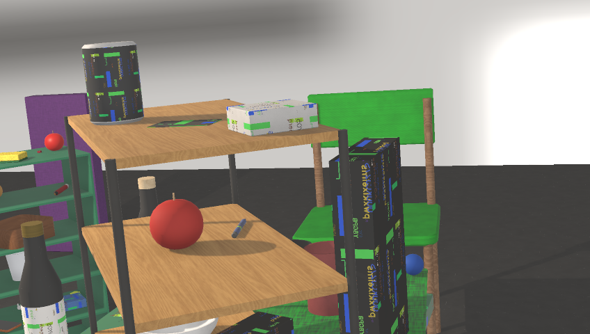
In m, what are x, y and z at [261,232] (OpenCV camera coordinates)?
(-0.049, 0.096, 1.183)

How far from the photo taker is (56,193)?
2793 millimetres

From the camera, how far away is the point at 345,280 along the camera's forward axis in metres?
0.947

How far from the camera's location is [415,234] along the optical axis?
94.64 inches

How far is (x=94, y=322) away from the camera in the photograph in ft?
4.339

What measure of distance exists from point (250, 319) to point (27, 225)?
342mm

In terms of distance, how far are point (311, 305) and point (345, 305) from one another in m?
0.282

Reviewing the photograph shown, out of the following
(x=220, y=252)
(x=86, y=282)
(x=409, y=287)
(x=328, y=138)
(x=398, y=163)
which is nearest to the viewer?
(x=328, y=138)

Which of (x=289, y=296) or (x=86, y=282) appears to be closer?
(x=289, y=296)

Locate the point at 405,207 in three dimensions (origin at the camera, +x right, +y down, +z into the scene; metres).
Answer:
(0.371, 0.135, 2.735)

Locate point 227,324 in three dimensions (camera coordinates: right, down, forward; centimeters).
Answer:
(-10.9, 25.6, 131.9)

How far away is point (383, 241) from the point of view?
43.75 inches

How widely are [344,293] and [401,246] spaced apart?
6.46 inches

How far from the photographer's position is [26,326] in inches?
45.97

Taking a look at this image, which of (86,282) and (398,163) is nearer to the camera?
(398,163)

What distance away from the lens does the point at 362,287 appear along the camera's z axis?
1.080m

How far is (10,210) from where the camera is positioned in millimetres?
2639

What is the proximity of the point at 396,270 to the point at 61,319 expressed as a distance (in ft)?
1.615

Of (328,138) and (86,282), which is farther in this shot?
(86,282)

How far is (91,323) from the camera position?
1.322 m

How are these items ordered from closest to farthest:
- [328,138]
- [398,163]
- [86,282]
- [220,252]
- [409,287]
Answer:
[328,138], [220,252], [398,163], [86,282], [409,287]

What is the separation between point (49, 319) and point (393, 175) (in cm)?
53.4

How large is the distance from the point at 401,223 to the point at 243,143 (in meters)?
0.422
